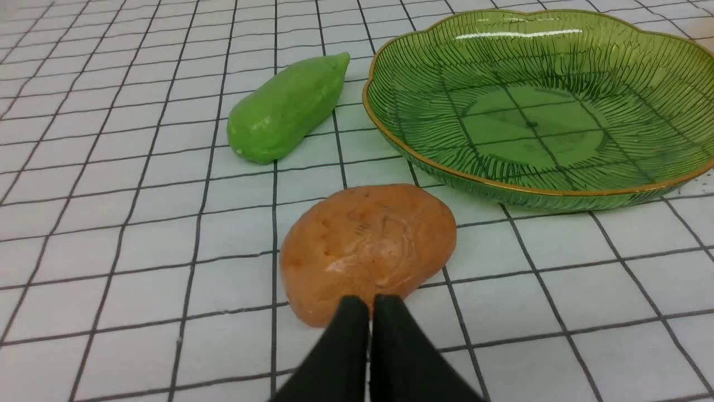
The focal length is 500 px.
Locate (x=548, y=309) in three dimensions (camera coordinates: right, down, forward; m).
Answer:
(0.097, 0.053, 0.260)

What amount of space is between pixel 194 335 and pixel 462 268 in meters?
0.15

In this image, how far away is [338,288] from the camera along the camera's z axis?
0.23 meters

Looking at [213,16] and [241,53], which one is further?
[213,16]

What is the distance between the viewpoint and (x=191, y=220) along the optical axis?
12.86 inches

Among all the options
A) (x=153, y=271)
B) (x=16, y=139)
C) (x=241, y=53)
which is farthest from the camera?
(x=241, y=53)

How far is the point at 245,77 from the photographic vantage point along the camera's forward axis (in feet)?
1.53

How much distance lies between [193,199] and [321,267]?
0.15 meters

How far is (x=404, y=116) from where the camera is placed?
0.39 meters

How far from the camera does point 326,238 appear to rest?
233 mm

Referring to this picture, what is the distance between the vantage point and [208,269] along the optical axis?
0.968 ft

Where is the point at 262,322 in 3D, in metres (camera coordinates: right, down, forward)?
(-0.051, 0.061, 0.266)

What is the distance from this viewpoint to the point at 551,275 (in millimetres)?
275

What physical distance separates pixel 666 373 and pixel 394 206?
5.74 inches

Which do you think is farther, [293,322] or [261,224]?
[261,224]

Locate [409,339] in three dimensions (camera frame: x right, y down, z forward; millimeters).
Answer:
(9, 24, 92)

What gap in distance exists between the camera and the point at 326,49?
495mm

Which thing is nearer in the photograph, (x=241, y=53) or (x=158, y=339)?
(x=158, y=339)

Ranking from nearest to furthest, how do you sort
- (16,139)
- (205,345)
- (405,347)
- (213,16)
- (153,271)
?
(405,347) < (205,345) < (153,271) < (16,139) < (213,16)

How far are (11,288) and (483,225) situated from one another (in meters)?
0.28

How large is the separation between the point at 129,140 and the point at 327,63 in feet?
0.55

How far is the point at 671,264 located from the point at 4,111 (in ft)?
1.73

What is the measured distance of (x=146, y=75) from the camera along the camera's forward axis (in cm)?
48.1
